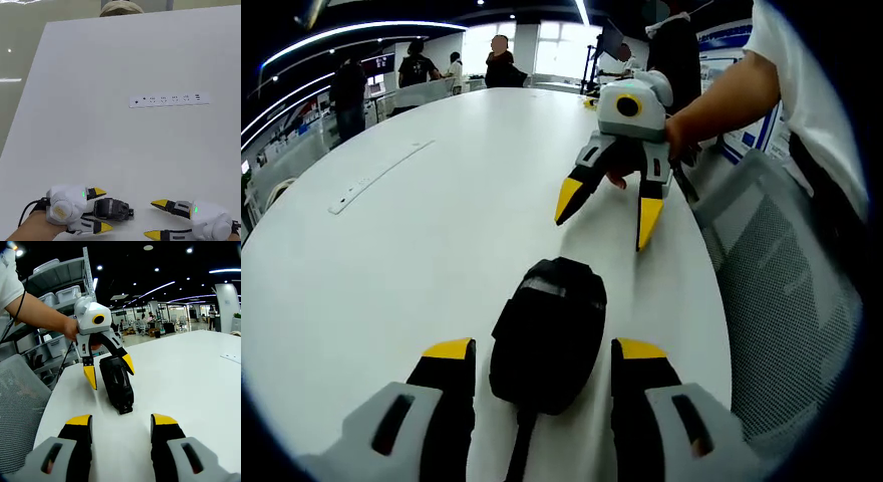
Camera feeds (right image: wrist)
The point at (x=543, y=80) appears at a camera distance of 394.5 centimeters.
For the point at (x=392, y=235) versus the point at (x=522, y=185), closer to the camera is the point at (x=392, y=235).
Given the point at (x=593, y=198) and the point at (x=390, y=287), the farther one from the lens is the point at (x=593, y=198).
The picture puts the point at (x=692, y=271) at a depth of 21.9 centimeters.
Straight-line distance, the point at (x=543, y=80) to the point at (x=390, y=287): 555.2 centimeters.
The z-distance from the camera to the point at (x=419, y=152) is 35.7 centimeters.
